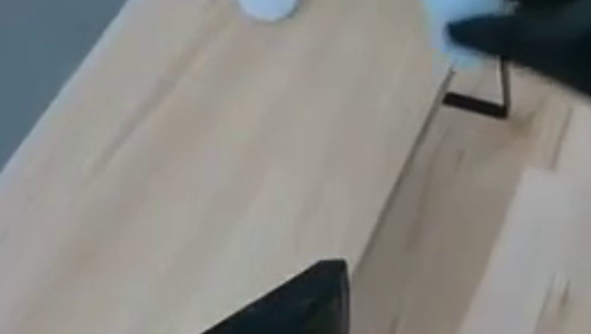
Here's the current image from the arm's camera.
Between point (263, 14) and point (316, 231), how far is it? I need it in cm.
13.5 centimeters
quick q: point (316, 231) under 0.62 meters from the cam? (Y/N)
Y
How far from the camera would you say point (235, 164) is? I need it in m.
0.384 meters
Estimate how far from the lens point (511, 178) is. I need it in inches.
19.7 inches
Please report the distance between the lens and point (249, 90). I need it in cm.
40.4 centimeters
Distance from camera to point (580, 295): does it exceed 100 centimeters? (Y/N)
N
